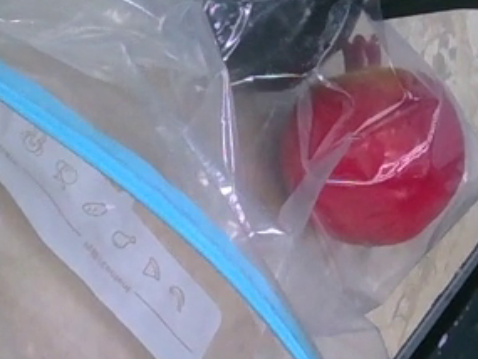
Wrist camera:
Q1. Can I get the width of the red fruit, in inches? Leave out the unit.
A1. 3.0

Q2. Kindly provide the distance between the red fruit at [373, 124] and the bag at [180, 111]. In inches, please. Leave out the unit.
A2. 4.0

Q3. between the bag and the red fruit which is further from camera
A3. red fruit

